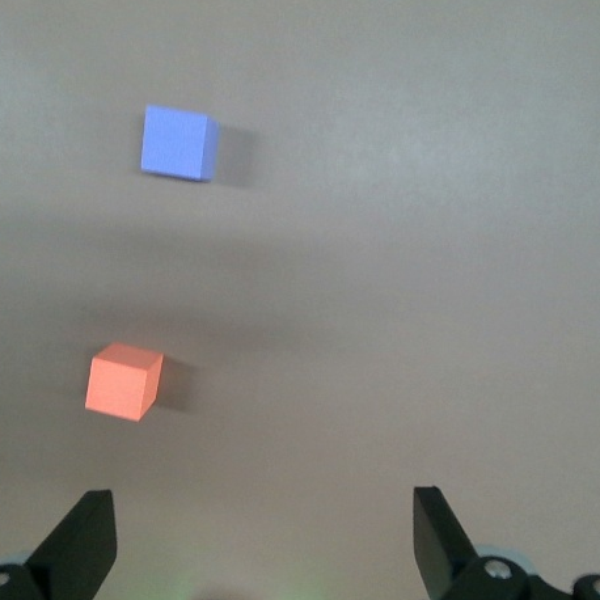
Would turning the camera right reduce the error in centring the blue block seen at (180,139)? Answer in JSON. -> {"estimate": "no"}
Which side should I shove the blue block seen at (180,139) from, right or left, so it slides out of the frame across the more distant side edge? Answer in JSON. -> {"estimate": "left"}
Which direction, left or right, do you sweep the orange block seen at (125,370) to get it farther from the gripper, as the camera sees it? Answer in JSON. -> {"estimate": "left"}
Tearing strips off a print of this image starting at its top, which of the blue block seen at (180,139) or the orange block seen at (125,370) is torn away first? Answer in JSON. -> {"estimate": "the blue block"}
